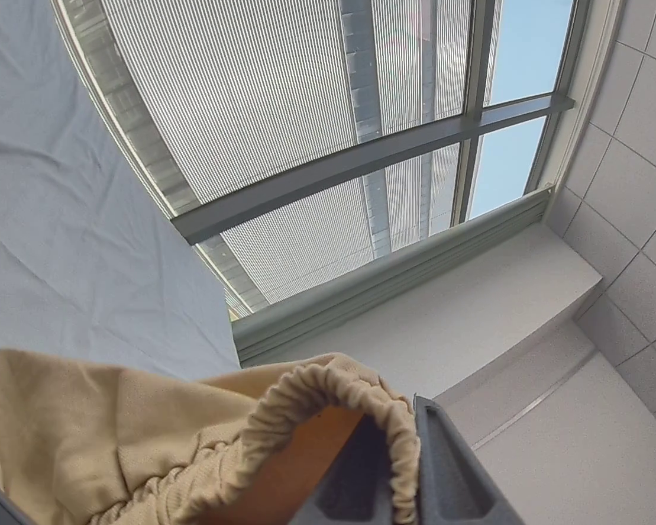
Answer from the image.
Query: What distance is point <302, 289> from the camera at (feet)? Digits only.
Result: 6.4
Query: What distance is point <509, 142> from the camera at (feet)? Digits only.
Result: 5.7
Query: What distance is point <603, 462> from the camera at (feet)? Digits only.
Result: 5.5
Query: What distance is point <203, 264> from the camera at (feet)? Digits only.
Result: 4.7
